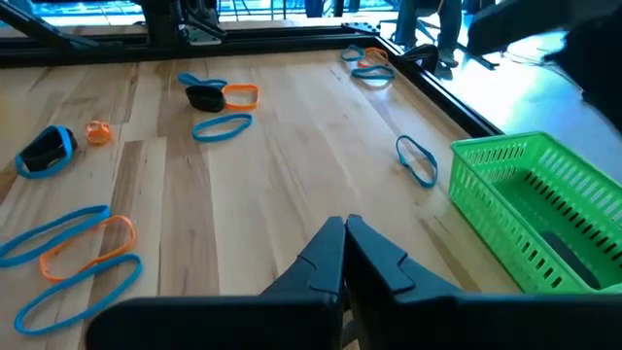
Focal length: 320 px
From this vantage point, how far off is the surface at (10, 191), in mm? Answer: 284 millimeters from the camera.
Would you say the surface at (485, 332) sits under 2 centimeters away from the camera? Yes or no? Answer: no
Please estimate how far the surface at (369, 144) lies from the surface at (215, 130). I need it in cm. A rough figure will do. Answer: My estimate is 18 centimeters.
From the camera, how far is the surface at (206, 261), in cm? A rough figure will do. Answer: Maybe 25 centimeters.
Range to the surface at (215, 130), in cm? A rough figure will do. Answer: It's about 37 centimeters away.
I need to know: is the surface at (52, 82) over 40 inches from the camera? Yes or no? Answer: no
